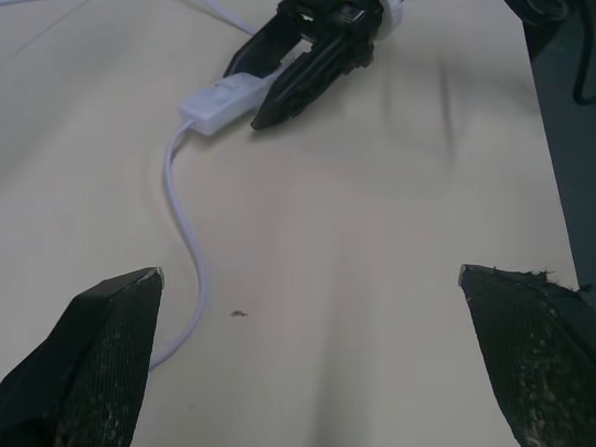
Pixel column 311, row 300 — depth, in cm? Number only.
20.5
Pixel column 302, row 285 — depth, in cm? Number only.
20.9
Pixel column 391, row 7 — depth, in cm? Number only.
25.5
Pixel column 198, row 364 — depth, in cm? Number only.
17.5
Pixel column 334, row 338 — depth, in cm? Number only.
19.4
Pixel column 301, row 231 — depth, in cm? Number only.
23.1
